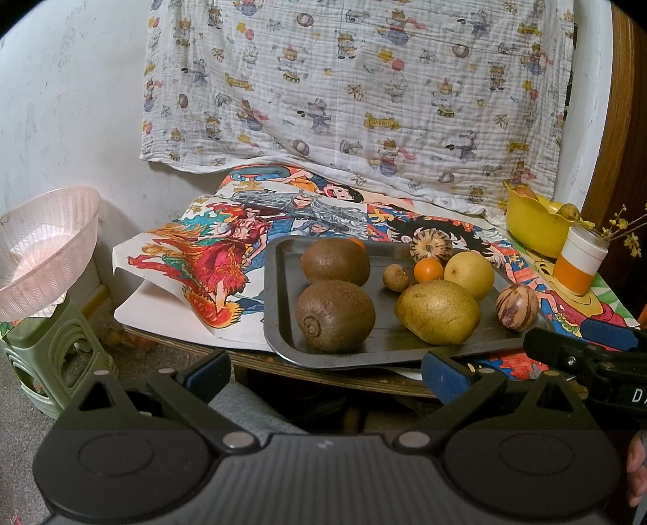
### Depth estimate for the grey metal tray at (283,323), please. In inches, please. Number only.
9.1

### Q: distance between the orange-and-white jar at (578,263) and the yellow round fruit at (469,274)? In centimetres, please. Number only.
26.9

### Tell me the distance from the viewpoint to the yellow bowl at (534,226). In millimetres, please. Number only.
454

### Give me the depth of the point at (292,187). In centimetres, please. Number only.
52.6

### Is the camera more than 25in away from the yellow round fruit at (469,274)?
no

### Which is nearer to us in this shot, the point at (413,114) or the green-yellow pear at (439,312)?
green-yellow pear at (439,312)

